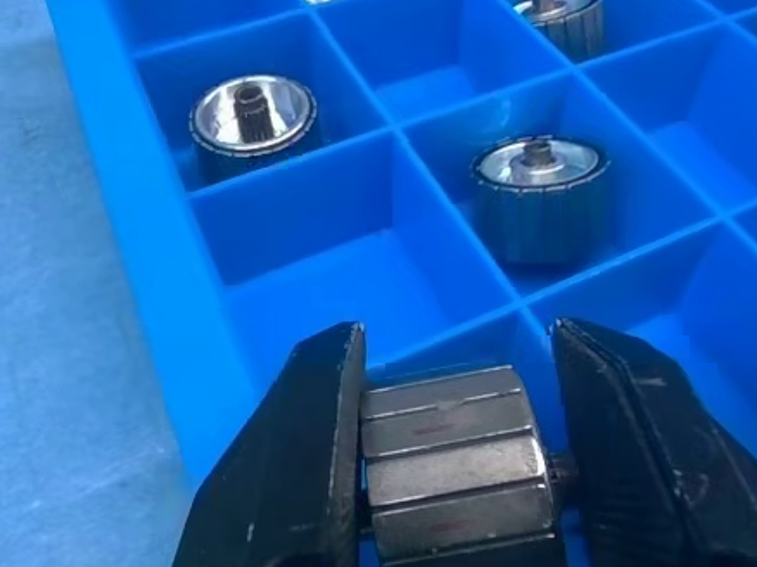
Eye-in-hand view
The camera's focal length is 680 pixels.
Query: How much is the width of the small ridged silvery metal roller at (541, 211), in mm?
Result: Around 31 mm, I'd say.
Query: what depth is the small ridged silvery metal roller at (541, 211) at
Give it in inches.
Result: It's about 6.2 in away.
